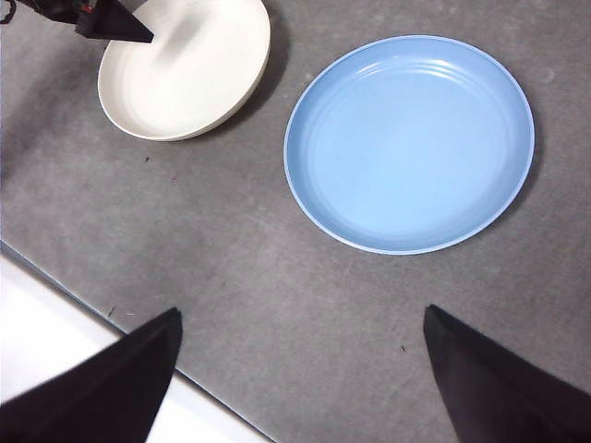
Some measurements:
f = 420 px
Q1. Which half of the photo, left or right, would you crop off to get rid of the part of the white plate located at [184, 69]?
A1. left

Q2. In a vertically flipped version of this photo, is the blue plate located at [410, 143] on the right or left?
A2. right

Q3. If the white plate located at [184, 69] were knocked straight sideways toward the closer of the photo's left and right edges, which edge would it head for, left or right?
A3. left

